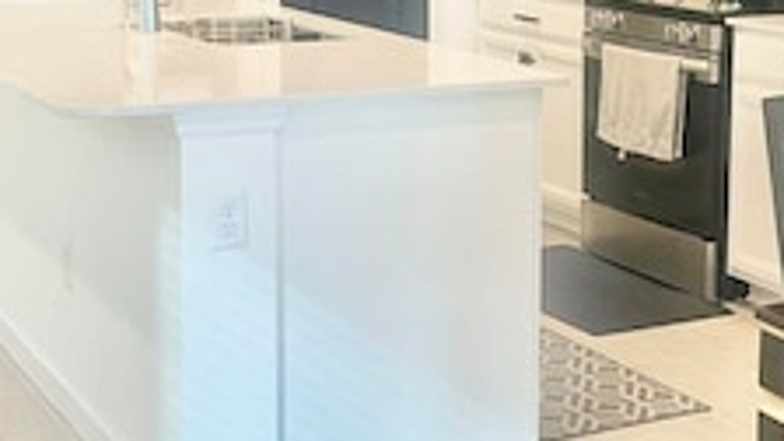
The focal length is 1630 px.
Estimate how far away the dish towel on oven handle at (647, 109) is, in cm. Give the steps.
Edges: (641, 48), (641, 157)
Actual size ≈ 34.4 cm
Apparent size = 157 − 48 = 109 px
Depth = focal length × actual size ÷ apparent size = 1630 × 34.4 ÷ 109 = 514.4 cm
